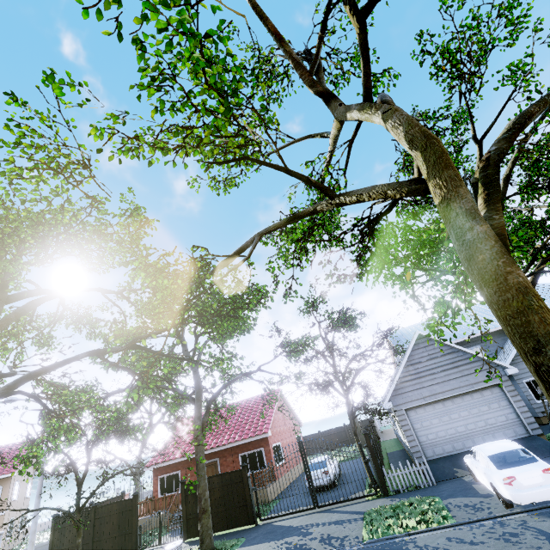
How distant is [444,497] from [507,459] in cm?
277

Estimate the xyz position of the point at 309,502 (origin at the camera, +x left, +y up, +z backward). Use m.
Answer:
(-1.70, -11.10, -13.43)

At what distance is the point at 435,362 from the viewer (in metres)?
15.7

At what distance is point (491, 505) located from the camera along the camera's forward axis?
29.8 ft

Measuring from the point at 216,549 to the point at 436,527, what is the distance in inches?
357

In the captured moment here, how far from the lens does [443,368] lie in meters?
15.4

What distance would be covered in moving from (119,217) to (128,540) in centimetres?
1780

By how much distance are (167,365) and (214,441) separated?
15.0 meters

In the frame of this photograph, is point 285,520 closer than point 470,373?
Yes

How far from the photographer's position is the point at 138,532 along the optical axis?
15.3 m

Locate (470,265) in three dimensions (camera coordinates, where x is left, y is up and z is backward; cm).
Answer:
(-229, 12, -323)

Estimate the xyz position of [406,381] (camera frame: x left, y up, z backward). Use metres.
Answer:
(-7.49, -6.12, -15.73)

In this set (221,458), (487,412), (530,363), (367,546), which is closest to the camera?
(530,363)

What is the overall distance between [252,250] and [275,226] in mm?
904

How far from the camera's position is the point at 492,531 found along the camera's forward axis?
7664 millimetres

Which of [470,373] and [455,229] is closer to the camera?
[455,229]

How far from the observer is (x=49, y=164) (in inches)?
275

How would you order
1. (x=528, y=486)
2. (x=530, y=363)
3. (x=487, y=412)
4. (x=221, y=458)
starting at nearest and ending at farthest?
(x=530, y=363)
(x=528, y=486)
(x=487, y=412)
(x=221, y=458)

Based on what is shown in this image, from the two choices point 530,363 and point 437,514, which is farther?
point 437,514

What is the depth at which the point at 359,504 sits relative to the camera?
12.5 metres

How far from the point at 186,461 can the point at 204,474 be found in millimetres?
10275

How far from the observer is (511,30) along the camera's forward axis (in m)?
8.73

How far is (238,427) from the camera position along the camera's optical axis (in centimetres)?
2189
